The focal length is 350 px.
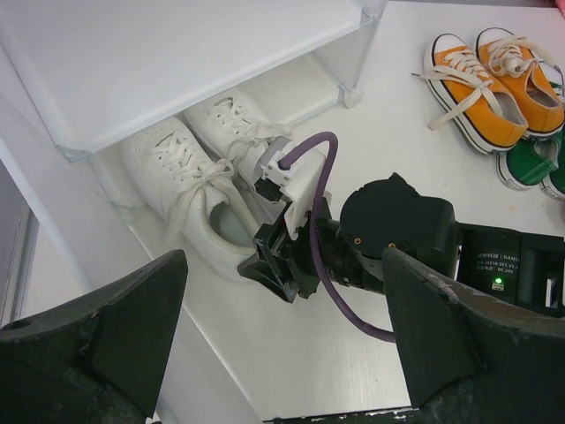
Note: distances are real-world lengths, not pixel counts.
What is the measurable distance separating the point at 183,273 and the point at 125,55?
0.34 m

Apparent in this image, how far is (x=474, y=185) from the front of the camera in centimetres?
55.2

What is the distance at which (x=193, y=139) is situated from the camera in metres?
0.43

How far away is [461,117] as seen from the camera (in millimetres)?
559

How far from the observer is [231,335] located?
17.50 inches

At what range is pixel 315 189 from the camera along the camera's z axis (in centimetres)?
28.3

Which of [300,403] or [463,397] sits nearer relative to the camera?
[463,397]

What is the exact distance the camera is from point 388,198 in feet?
0.73

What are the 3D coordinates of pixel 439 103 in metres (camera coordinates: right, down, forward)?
(0.266, -0.188, 0.599)

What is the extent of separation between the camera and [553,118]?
1.626 ft

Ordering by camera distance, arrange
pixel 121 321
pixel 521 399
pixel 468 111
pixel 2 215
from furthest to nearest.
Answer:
pixel 468 111 → pixel 2 215 → pixel 121 321 → pixel 521 399

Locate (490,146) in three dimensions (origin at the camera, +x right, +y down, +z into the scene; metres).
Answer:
(0.314, -0.101, 0.529)

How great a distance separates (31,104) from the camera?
1.136 feet

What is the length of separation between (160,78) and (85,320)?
36.1 centimetres

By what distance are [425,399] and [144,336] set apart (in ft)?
0.29

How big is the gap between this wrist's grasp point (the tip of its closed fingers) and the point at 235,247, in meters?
0.26

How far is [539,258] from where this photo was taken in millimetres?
227

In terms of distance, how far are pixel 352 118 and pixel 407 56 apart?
0.18m

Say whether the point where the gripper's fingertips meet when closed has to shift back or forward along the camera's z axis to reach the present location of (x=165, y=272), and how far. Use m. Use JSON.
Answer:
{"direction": "back", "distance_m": 0.023}

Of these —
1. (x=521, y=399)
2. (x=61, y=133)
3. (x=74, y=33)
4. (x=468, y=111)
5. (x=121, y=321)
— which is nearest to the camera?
(x=521, y=399)

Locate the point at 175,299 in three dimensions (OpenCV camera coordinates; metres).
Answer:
(-0.044, 0.035, 0.135)

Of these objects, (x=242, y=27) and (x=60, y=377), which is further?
(x=242, y=27)

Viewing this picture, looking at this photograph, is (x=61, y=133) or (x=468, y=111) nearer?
(x=61, y=133)

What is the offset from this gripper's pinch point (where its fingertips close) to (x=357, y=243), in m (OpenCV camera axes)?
(0.047, 0.001, 0.068)

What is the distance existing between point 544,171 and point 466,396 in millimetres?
572

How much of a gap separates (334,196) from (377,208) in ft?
0.98

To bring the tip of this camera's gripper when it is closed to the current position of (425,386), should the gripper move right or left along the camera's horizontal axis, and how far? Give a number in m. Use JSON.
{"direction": "right", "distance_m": 0.042}
